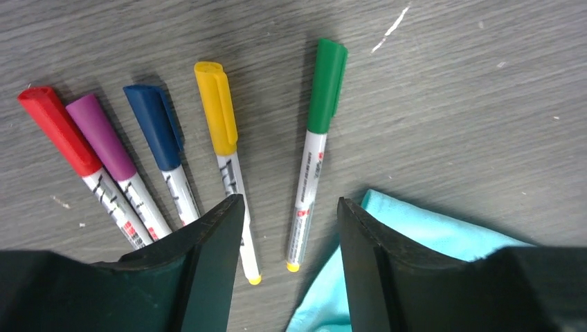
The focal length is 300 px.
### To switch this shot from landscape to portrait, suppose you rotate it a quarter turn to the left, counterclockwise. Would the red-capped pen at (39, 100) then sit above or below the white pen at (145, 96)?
below

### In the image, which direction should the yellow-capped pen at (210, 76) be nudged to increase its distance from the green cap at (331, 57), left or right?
left

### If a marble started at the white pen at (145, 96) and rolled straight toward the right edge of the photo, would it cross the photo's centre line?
yes

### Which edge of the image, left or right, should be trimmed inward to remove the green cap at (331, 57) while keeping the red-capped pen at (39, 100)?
right

